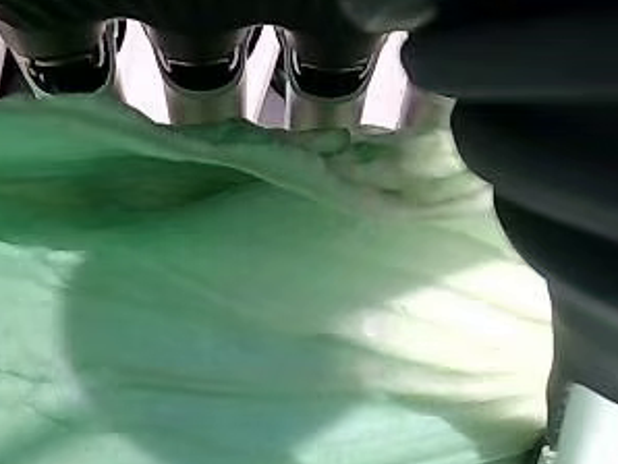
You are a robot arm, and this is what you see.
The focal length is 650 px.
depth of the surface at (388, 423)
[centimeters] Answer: 11.6
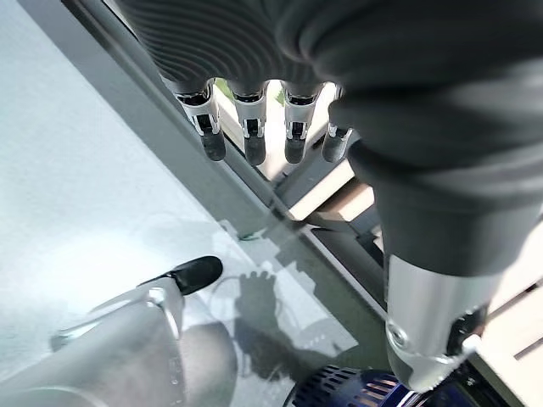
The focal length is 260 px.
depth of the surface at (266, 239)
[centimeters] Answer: 69.9
